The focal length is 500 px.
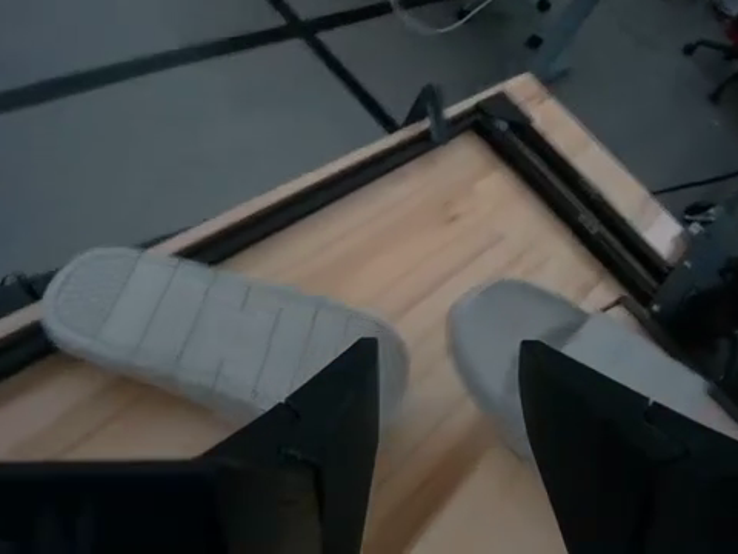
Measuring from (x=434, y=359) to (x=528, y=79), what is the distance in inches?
19.15

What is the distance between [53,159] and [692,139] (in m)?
3.07

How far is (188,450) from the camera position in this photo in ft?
1.19

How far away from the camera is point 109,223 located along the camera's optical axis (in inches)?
56.16

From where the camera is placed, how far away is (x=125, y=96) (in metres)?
1.65

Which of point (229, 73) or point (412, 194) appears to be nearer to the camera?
point (412, 194)

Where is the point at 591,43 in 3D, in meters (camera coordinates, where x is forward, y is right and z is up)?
(2.882, 1.329, 1.393)

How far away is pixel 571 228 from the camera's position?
605 mm

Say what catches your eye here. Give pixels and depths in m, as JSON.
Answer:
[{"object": "sole-up slide", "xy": [200, 333], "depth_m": 0.340}]

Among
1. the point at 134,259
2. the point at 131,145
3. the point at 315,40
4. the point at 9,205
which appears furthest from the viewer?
the point at 315,40

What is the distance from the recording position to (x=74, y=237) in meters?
1.38

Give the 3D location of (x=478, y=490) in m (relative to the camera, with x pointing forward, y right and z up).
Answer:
(0.262, 0.059, -0.114)

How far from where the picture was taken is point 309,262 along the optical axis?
466 millimetres

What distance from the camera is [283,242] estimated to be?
468 millimetres

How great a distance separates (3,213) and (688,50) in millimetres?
3988

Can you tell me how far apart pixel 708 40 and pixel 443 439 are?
4.21m

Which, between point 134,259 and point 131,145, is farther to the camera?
point 131,145

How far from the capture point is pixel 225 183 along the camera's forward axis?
1604 mm
